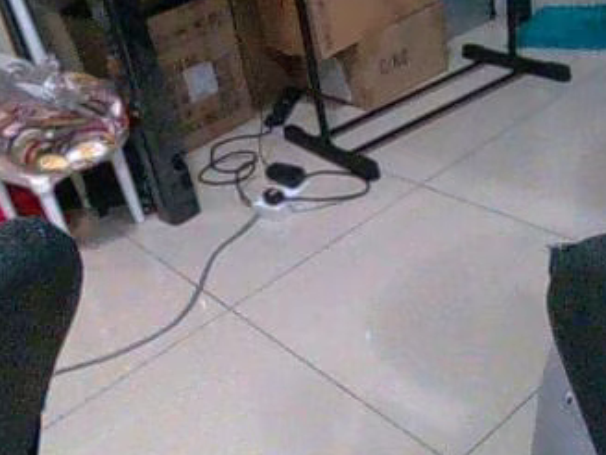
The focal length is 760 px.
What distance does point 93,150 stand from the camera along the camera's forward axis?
1602mm

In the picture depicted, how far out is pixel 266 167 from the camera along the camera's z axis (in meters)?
1.795

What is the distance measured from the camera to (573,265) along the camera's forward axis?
9.2 centimetres

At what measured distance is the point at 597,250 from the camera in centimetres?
9.0

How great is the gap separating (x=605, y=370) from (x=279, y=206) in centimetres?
165.6

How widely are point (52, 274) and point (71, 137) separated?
1.587 metres

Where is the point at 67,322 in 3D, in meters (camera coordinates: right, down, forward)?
(-0.032, 0.013, 0.101)

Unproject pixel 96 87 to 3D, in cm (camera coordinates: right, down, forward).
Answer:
(-44.5, -30.4, 160.5)

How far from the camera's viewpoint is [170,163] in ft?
5.722

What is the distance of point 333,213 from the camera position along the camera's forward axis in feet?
5.636

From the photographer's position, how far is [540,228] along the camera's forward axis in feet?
5.063

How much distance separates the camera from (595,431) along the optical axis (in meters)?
0.097

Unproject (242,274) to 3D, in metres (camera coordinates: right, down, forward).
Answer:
(-0.125, 0.098, 1.593)

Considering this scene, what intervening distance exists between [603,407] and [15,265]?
0.231ft

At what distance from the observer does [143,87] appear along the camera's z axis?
1.638 meters
